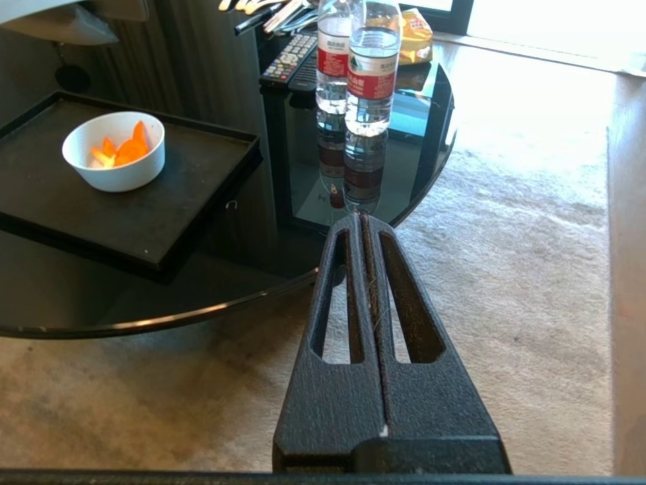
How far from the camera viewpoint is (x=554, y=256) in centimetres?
106.2

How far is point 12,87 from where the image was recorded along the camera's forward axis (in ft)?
2.41

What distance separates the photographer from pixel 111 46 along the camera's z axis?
836mm

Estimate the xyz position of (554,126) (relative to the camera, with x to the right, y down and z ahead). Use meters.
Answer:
(0.775, -0.387, 1.426)

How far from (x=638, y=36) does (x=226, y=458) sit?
1965 millimetres

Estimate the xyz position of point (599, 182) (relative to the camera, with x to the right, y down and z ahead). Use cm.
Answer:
(80.5, -17.5, 124.0)

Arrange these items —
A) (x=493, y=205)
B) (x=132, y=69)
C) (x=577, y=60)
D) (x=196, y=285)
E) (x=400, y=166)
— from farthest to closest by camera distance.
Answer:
(x=577, y=60)
(x=493, y=205)
(x=132, y=69)
(x=400, y=166)
(x=196, y=285)

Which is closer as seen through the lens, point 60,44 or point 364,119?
point 364,119

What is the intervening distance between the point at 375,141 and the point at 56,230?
42.0cm

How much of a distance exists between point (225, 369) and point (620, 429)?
0.75 m

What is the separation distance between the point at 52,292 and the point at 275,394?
482mm

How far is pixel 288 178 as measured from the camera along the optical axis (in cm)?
57.7

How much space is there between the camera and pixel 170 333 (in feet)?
3.01

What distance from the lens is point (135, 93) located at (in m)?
0.72

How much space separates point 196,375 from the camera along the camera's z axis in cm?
85.1

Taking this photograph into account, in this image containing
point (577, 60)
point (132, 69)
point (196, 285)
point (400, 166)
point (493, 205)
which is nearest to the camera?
point (196, 285)

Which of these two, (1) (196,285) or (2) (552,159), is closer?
(1) (196,285)

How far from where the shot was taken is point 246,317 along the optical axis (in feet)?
3.10

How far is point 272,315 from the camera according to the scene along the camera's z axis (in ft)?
3.11

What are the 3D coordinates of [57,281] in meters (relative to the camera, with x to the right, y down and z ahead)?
(-0.285, 0.042, 0.466)

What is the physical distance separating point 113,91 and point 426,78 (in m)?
0.54

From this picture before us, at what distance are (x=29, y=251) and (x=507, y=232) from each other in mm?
1027

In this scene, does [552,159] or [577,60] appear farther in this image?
[577,60]
